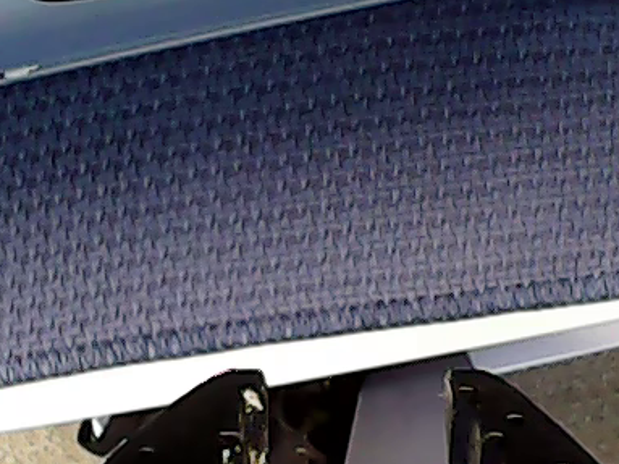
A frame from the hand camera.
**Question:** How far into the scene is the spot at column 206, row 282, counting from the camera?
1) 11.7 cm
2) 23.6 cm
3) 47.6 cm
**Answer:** 2

